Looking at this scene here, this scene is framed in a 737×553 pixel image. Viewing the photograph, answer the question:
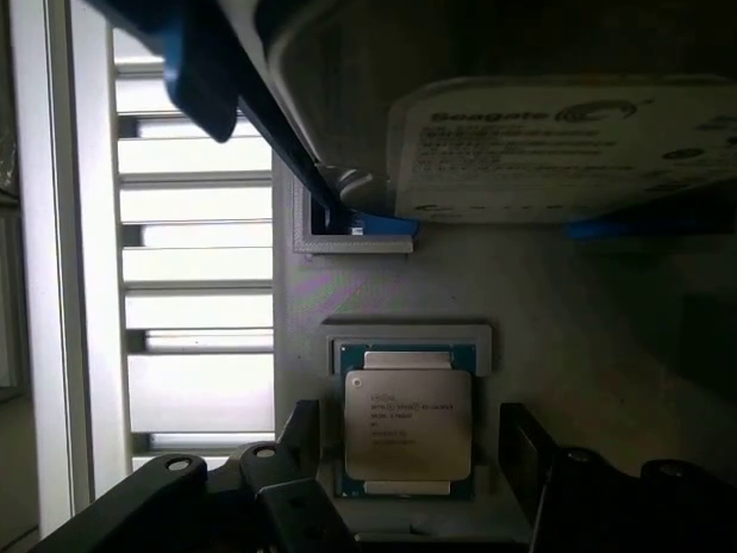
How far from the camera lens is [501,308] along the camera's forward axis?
164 millimetres

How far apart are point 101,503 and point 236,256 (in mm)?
105

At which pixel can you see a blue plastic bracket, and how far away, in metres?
[218,61], 0.041 metres

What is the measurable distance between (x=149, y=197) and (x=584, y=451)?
0.539ft

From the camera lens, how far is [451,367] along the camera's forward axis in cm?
15.5

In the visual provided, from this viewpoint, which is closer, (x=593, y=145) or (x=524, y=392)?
(x=593, y=145)

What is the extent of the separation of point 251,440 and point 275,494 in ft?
0.328

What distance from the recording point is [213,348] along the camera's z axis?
0.177 m

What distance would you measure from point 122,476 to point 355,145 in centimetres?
17.4

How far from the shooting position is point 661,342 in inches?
6.39

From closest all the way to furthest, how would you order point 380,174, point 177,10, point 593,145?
1. point 177,10
2. point 593,145
3. point 380,174

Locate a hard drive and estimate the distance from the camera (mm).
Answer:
(575, 144), 64 mm

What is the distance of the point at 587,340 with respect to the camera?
0.537ft

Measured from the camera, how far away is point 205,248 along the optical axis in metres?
0.175

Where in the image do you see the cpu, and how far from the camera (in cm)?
(406, 426), 15.4 cm

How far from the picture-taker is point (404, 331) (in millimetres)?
157

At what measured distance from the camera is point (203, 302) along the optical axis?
0.176 m

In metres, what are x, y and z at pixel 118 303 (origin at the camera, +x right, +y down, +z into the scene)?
(-0.095, 0.010, 0.177)

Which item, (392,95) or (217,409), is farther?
(217,409)

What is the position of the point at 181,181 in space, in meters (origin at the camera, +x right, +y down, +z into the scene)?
(-0.070, -0.035, 0.174)
